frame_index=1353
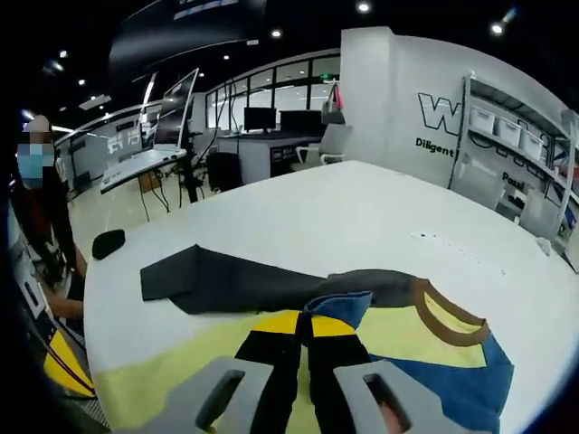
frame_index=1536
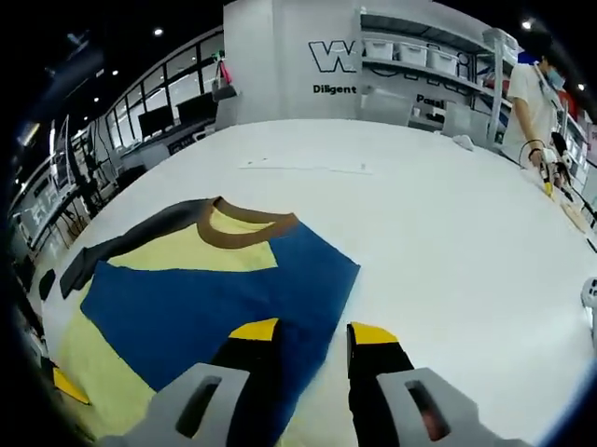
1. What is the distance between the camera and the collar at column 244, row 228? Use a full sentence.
From the viewpoint of this photo, the collar at column 244, row 228 is 213 mm away.
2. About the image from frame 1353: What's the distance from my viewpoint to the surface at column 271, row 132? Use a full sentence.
As far as I can tell, the surface at column 271, row 132 is 2705 mm from the camera.
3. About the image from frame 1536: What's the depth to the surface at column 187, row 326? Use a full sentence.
The distance from the camera to the surface at column 187, row 326 is 122 mm.
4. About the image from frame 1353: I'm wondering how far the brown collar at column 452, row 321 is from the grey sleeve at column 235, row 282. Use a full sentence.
A straight line from the grey sleeve at column 235, row 282 to the brown collar at column 452, row 321 would be 286 mm long.
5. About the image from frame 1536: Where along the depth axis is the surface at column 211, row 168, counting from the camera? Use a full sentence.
The surface at column 211, row 168 is at a depth of 398 mm.
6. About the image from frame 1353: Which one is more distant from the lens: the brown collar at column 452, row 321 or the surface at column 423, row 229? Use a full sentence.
Looking at the brown collar at column 452, row 321 and the surface at column 423, row 229, the one further back is the surface at column 423, row 229.
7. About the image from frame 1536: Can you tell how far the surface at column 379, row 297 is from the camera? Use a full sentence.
The distance between the camera and the surface at column 379, row 297 comes out to 146 mm.
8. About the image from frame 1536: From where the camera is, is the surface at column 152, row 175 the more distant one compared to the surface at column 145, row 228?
Yes
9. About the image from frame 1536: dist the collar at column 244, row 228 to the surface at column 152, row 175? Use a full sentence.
Between the collar at column 244, row 228 and the surface at column 152, row 175, the distance is 515 mm.
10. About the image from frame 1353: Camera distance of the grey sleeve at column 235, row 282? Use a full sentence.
The grey sleeve at column 235, row 282 has a depth from the camera of 224 mm.
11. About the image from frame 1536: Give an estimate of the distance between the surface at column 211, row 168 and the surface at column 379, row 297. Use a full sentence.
Measured point to point, the surface at column 211, row 168 and the surface at column 379, row 297 are 431 mm apart.
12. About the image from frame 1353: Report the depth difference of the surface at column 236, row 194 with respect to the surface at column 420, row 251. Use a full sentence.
Behind the surface at column 420, row 251, at a greater camera distance, sits the surface at column 236, row 194, by 184 mm.
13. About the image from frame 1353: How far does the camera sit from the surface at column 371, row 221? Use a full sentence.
The range from the camera to the surface at column 371, row 221 is 394 mm.
